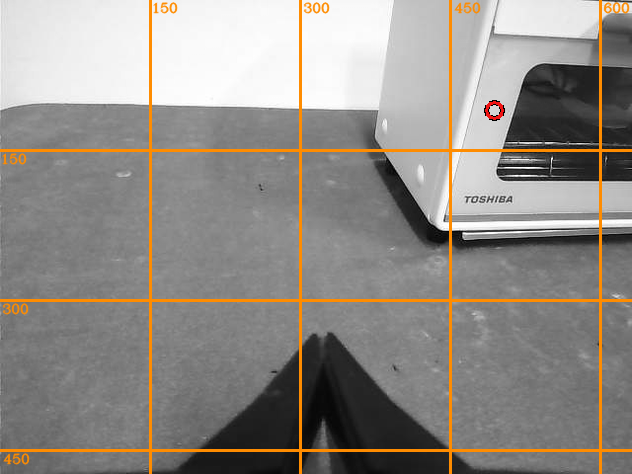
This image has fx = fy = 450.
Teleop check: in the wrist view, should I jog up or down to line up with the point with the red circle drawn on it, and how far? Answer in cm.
4.4 up
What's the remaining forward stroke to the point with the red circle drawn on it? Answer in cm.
22.6
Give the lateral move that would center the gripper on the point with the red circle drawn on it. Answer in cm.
12.0 to the right
